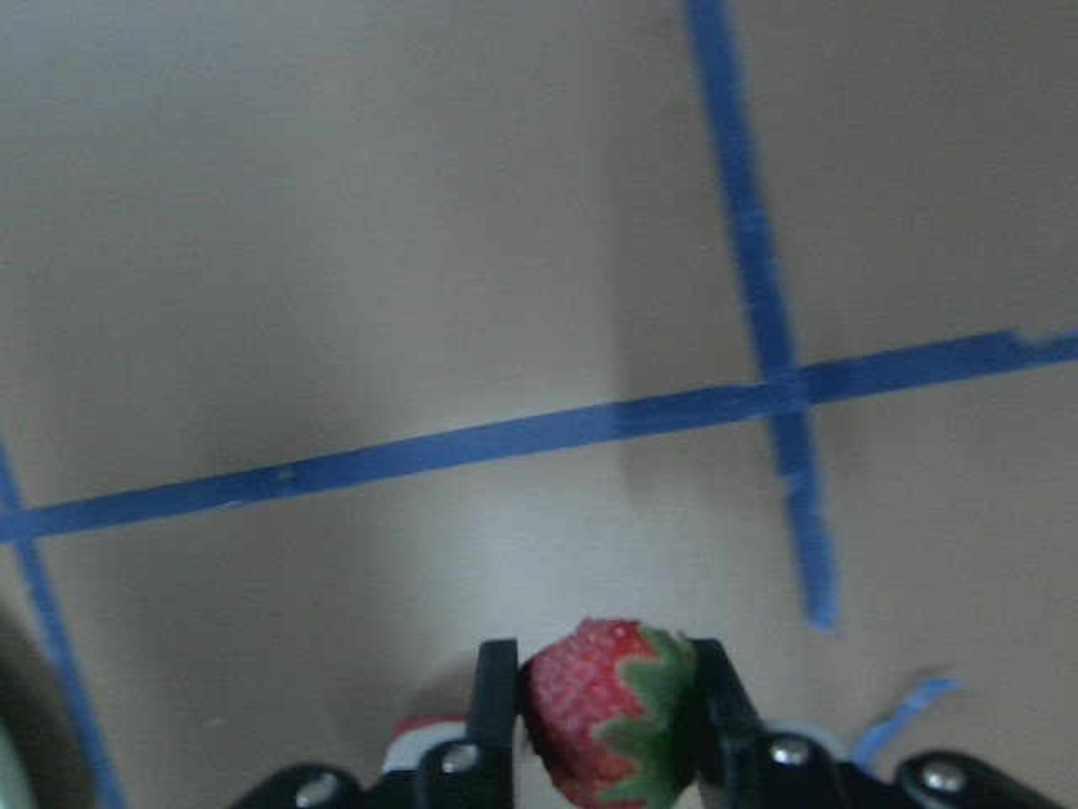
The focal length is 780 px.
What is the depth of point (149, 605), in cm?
24.2
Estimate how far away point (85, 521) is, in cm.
24.0
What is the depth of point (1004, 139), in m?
0.172
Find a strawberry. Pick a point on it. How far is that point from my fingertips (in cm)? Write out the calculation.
Where the fingertips would meet: pixel (600, 688), depth: about 16.0 cm
Strawberry: pixel (603, 691), depth: about 12.8 cm
Forward = object depth - fingertip depth = 12.8 - 16.0 = -3.2 cm
Right of the fingertips: about -0.2 cm
Down from the fingertips: about -1.1 cm
Straight-line distance = sqrt(forward^2 + right^2 + down^2) = sqrt((-3.2)^2 + (-0.2)^2 + (-1.1)^2) = 3.4 cm
